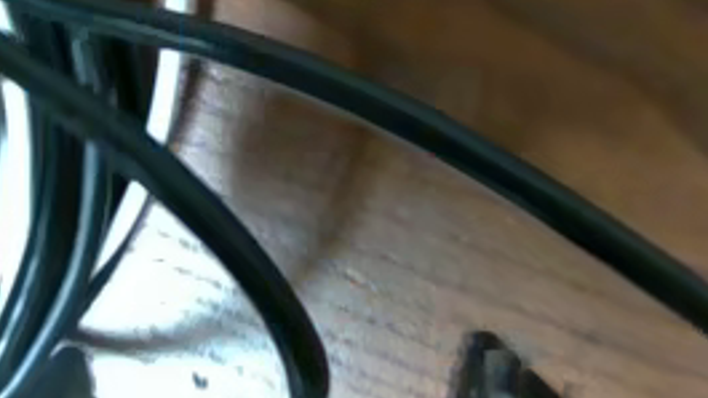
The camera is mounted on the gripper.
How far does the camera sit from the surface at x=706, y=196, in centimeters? 13.2 centimeters
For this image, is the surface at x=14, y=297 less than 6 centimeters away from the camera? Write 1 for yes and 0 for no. 0
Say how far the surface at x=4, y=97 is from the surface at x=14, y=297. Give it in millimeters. 28 millimeters
